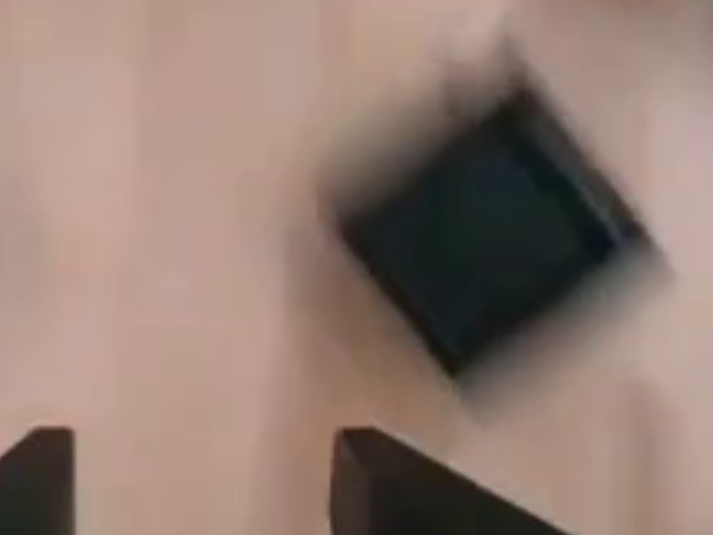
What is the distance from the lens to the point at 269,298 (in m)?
0.273

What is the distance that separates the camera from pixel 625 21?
30.1 cm

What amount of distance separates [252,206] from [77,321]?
0.053 meters

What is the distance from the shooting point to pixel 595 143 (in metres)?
0.297

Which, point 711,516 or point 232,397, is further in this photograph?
point 711,516

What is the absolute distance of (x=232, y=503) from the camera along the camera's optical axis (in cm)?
26.7

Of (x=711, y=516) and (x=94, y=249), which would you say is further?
(x=711, y=516)

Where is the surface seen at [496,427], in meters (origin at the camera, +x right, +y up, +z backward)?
(0.034, -0.041, -0.285)

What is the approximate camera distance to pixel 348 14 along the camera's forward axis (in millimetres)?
283

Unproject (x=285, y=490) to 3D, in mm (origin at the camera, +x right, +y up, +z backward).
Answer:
(-19, -56, -271)

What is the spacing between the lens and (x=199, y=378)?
0.268 meters

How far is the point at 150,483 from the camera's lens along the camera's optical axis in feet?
0.862

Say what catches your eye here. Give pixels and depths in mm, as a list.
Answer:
- small square glossy black dish (490, 232): 280 mm

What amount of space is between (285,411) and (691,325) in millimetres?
107

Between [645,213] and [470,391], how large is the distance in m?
0.065

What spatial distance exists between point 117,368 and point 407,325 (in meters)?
0.075

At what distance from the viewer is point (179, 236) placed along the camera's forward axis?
0.882 feet
